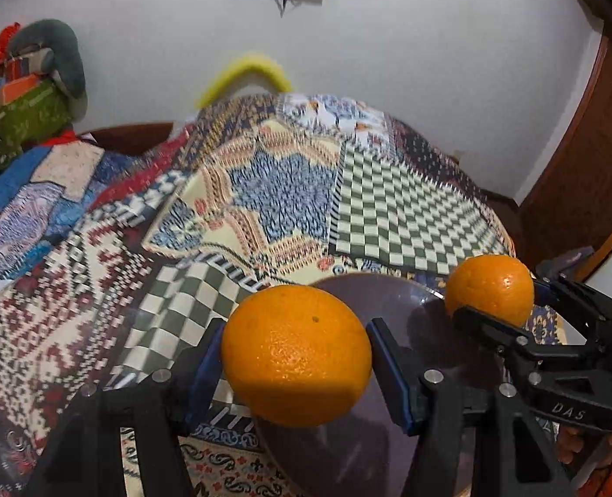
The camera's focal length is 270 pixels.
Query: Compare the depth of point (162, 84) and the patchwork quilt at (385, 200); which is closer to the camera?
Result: The patchwork quilt at (385, 200).
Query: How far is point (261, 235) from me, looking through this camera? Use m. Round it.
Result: ~0.24 metres.
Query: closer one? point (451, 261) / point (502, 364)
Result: Point (502, 364).
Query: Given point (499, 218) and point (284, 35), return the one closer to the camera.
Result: Point (284, 35).
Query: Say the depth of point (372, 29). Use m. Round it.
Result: ~0.87 metres.
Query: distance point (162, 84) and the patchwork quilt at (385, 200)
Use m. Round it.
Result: ~1.21 metres.
